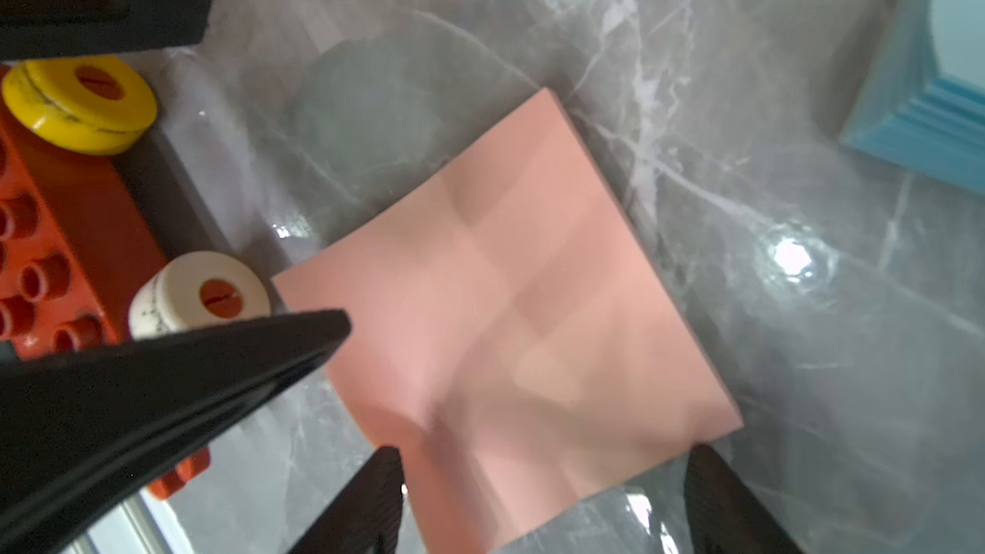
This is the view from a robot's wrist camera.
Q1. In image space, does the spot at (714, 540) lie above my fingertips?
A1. No.

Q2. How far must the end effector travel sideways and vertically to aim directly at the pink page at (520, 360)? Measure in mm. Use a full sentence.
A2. The planar move that aligns the end effector with the pink page at (520, 360) is 6 millimeters to the left and 12 millimeters up.

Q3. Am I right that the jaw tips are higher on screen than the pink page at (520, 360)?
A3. No.

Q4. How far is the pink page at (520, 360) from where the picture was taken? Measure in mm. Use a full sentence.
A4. Relative to the camera, the pink page at (520, 360) sits at a depth of 105 millimeters.

